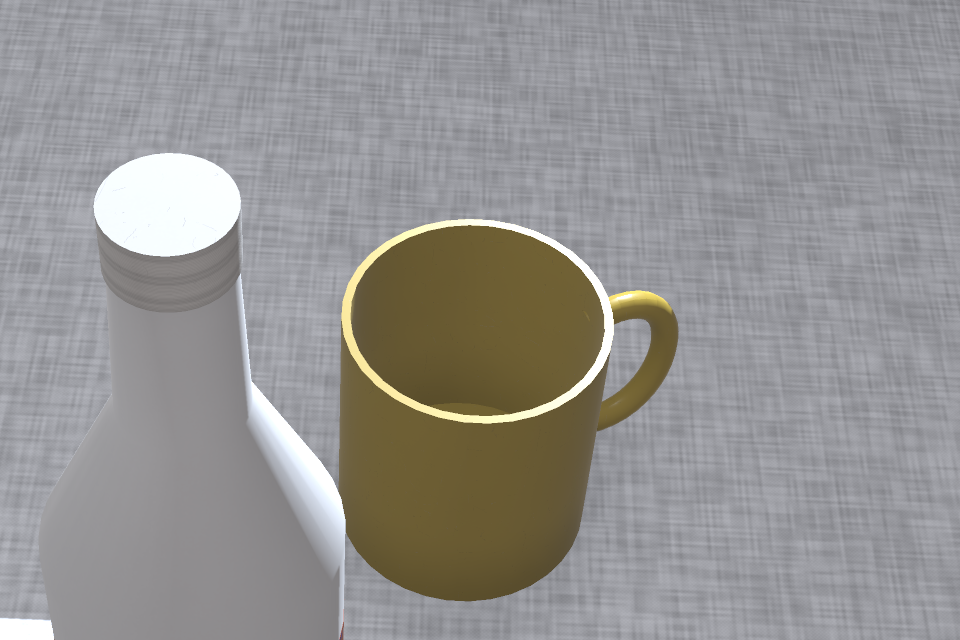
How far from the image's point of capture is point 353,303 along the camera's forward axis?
66.0 centimetres

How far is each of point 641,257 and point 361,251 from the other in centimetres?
11.7

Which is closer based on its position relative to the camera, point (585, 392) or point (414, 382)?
point (585, 392)

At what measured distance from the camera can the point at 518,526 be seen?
2.205ft

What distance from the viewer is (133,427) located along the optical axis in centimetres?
43.8

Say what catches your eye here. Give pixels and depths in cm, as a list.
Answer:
- mug [479,356]: 73.5 cm

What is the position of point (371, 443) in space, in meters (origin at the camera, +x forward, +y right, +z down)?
(0.656, -0.036, 0.041)

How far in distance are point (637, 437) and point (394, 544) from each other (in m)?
0.12

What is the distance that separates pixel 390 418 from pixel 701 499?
15.5 centimetres

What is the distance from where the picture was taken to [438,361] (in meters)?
0.73

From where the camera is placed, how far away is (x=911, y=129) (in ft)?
2.90

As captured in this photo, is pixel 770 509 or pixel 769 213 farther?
pixel 769 213

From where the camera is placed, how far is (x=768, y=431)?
0.76m

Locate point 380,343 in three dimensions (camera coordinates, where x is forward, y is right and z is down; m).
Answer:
(0.707, -0.036, 0.008)

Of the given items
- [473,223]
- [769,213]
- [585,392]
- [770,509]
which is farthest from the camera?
[769,213]

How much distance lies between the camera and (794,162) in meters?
0.86

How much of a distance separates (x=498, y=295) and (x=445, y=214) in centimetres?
12.8

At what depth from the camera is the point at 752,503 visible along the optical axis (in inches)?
29.04
